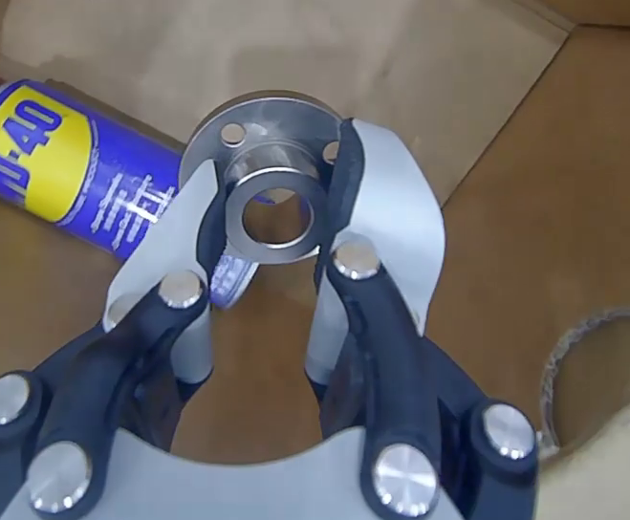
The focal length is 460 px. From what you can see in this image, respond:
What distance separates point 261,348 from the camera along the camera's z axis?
258 millimetres

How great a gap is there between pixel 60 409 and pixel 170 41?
0.218m

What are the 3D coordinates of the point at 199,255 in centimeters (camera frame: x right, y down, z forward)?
(-2.5, -0.1, 9.9)

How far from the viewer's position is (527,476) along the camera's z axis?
7.5 centimetres

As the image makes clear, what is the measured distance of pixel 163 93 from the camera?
9.61 inches

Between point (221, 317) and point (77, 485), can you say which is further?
point (221, 317)

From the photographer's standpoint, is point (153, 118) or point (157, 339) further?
point (153, 118)

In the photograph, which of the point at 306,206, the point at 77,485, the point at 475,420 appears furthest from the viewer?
the point at 306,206

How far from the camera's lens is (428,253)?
0.092 m

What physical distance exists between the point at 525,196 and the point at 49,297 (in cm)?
22.4

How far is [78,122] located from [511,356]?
216 millimetres

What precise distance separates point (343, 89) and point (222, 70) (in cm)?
7.0

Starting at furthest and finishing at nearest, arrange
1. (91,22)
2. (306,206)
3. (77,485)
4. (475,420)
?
(91,22) > (306,206) > (475,420) > (77,485)

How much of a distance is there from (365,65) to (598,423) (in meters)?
0.185

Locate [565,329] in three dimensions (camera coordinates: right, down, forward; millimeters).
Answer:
(85, 23, 171)

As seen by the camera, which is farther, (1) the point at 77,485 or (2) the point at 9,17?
(2) the point at 9,17

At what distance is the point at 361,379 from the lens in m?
0.081

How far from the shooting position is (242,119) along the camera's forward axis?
12.1 cm

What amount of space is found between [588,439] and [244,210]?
127 millimetres

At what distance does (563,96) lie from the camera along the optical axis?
222 millimetres

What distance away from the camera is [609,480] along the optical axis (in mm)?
168

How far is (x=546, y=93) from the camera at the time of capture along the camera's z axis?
0.770 ft

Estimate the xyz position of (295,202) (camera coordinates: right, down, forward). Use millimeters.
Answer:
(-6, -17, 134)
